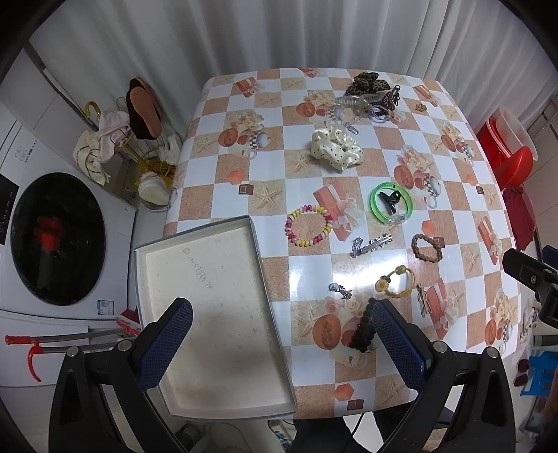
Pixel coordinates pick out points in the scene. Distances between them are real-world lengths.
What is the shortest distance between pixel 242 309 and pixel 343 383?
19.2 centimetres

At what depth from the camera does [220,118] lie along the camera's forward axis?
41.7 cm

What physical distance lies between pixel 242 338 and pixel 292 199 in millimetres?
232

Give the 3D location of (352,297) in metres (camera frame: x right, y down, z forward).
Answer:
(0.105, 0.087, 0.298)

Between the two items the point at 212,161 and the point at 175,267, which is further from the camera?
the point at 212,161

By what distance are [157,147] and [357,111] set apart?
1.015 metres

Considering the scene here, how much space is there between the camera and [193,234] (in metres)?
0.316

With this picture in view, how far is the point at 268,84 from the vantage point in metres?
0.449

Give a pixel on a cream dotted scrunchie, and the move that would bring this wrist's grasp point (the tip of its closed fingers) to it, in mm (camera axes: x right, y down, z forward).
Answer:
[337,146], offset (90, -182, 187)

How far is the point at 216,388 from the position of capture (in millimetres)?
265

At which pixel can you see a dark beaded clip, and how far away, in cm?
[364, 326], 27.9 cm

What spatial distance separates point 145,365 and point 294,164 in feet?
1.195

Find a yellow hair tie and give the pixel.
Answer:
(396, 282)

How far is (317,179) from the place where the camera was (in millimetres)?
356

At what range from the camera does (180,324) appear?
9.5 centimetres

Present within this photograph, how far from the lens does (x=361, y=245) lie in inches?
12.58

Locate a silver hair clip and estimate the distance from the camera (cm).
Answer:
(371, 244), 30.9 cm

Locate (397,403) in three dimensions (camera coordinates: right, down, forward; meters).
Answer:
(0.188, 0.270, 0.235)

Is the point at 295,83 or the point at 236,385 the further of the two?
the point at 295,83

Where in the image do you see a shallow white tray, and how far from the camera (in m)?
(216, 314), 0.298 m

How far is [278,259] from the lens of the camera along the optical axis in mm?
323

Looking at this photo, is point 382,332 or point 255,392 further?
point 255,392

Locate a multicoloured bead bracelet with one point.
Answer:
(309, 226)
